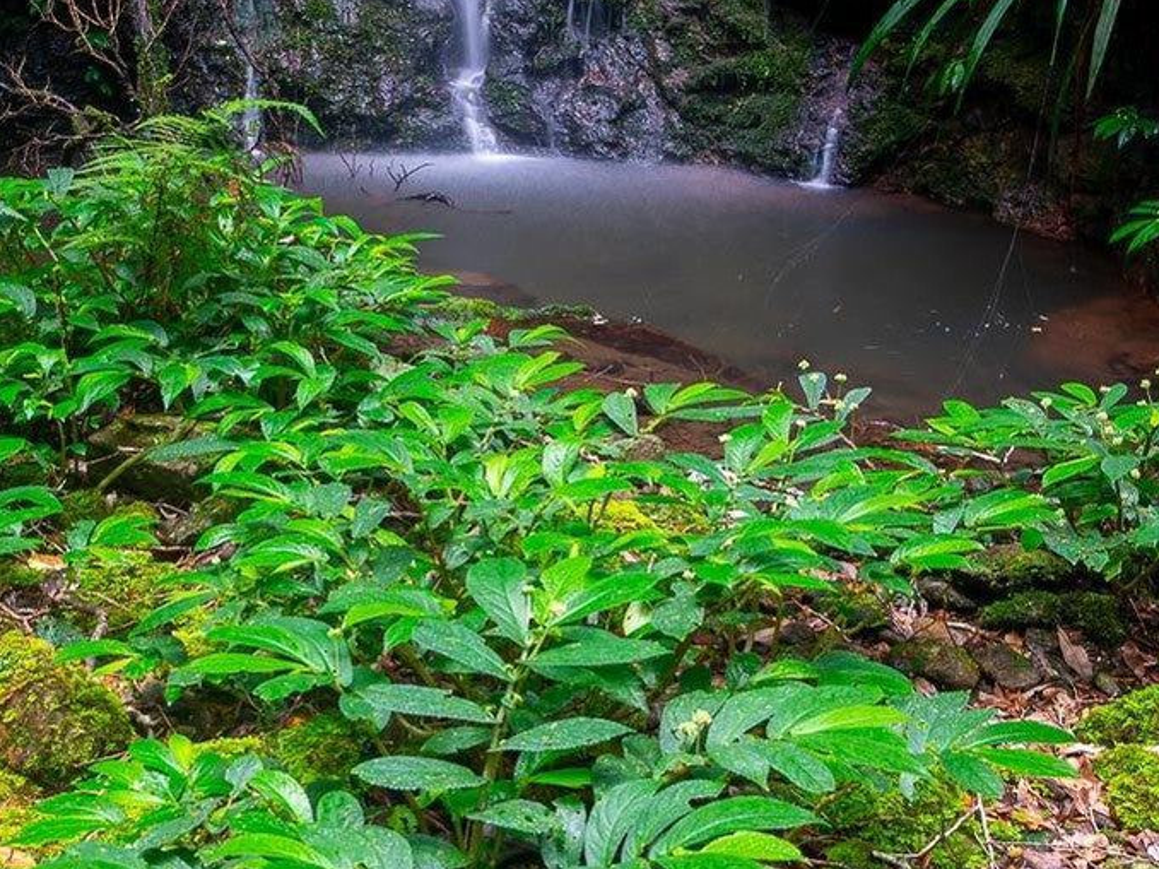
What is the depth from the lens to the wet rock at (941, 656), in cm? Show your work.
Edges: (892, 643), (979, 684)
True span parallel to the image plane ≈ 17.5 cm
Span in the image = sqrt((979 - 892)^2 + (684 - 643)^2) = 96 px
Focal length ≈ 1080 px
Depth = focal length * true span / span in the image = 1080 * 17.5 / 96 = 196.9 cm
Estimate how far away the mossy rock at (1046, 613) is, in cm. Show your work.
Edges: (982, 607), (1128, 630)
True span parallel to the image plane ≈ 29.3 cm
Span in the image = sqrt((1128 - 982)^2 + (630 - 607)^2) = 148 px
Depth = focal length * true span / span in the image = 1080 * 29.3 / 148 = 213.8 cm
